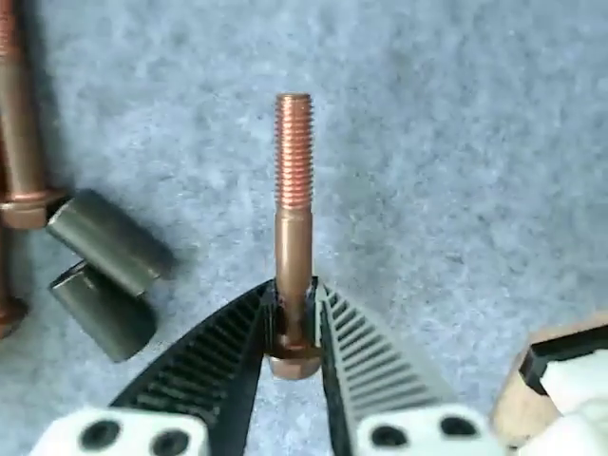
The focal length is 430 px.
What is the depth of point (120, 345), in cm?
13.9
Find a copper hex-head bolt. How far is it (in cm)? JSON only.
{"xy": [300, 363], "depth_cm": 11.6}
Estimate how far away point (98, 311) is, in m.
0.135
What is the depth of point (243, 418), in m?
0.096
